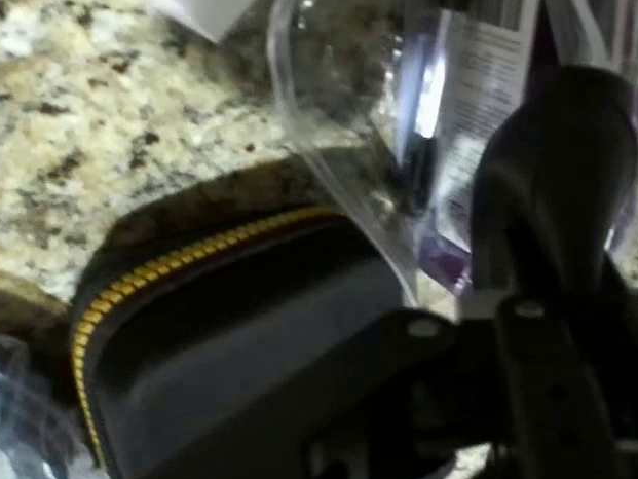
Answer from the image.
Question: Camera-to-white barcode label at x=490, y=29 range?
A) 15 inches
B) 10 inches
Answer: B)

Question: In this image, which is closer: pixel x=57, y=223 or pixel x=309, y=399?
A) pixel x=309, y=399
B) pixel x=57, y=223
Answer: A)

Question: So how far is the white barcode label at x=490, y=29 from pixel x=57, y=223?
A) 6 inches
B) 4 inches
Answer: A)

Question: Would you say pixel x=404, y=329 sits under 6 inches away from the camera?
A) Yes
B) No
Answer: A)

Question: Tell me the distance between the camera and pixel x=115, y=78.
A) 6 inches
B) 9 inches
Answer: B)

